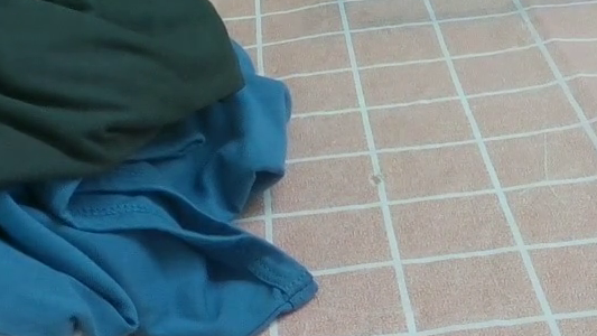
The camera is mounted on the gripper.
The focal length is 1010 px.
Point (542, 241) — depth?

15.1 in.

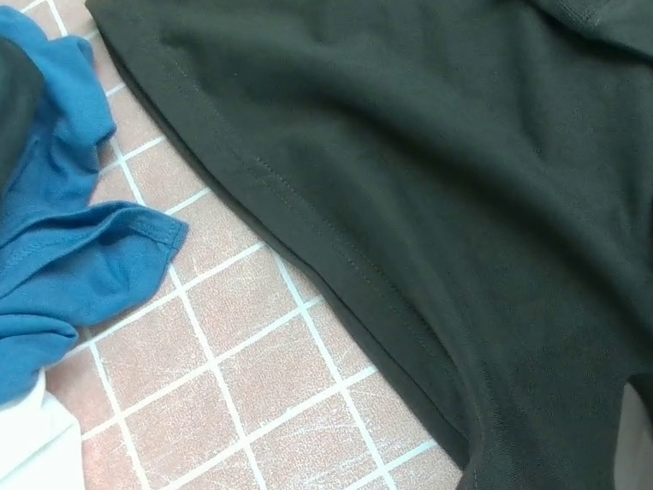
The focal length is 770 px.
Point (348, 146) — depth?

14.7 in.

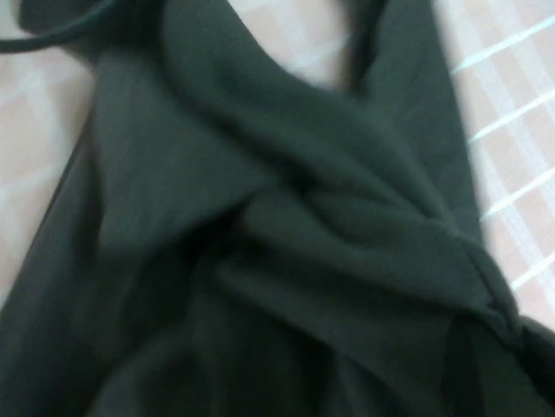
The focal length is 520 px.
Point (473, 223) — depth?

11.4 in.

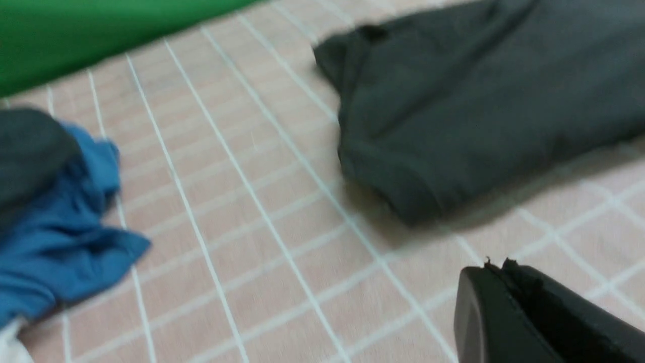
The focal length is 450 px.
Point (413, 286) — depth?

10.5 in.

